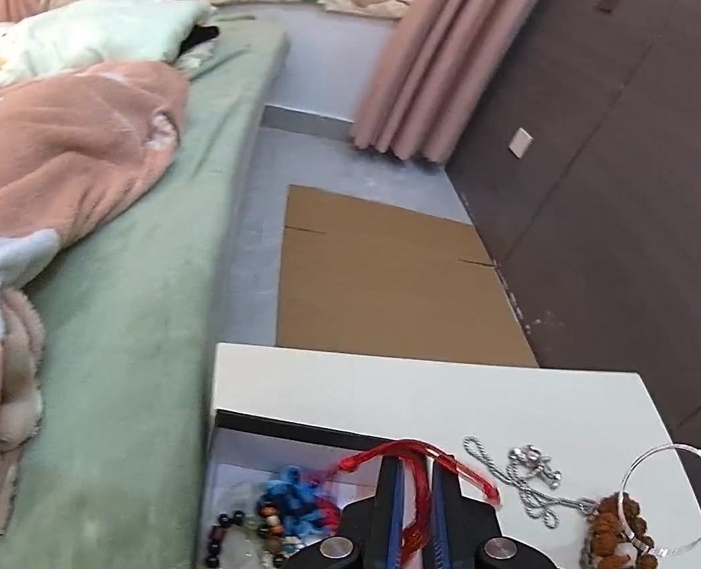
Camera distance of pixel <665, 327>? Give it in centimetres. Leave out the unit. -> 65.1
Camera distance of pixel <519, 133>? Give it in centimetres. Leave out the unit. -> 125.9
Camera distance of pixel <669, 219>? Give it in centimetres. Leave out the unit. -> 67.7
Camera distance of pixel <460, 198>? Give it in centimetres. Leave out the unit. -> 157.8
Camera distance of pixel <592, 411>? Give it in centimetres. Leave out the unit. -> 32.1
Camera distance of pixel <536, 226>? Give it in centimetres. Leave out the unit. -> 111.4
